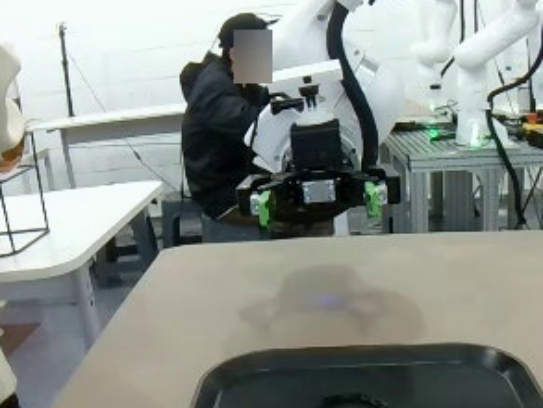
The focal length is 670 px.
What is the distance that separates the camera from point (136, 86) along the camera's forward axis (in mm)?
4067

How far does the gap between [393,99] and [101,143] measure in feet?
11.246

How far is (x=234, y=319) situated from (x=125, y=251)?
9.177ft

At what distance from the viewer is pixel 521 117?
8.718 feet

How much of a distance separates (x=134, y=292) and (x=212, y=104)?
5.625ft

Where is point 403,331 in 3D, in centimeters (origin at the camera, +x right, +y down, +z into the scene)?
(12.7, 12.0, 62.3)

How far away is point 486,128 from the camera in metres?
2.481

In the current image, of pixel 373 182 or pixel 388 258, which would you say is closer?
pixel 373 182

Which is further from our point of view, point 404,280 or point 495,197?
point 495,197

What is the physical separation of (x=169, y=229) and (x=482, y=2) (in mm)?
1976

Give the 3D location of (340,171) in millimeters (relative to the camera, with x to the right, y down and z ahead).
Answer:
(67, -33, 656)

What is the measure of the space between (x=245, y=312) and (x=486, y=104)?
2.071 m

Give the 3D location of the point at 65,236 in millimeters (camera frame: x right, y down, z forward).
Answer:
(-326, 44, 1028)

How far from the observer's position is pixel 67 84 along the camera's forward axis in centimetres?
408.6

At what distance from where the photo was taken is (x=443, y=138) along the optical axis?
2689mm

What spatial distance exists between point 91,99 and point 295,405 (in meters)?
3.851

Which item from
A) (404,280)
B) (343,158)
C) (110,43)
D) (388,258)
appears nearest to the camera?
(343,158)

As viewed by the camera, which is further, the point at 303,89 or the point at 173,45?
the point at 173,45

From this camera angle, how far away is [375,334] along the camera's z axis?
616 mm

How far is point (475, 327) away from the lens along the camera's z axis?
2.026ft

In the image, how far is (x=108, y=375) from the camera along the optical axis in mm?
570

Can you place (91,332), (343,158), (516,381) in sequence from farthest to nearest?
(91,332)
(343,158)
(516,381)

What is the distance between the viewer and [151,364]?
591 mm
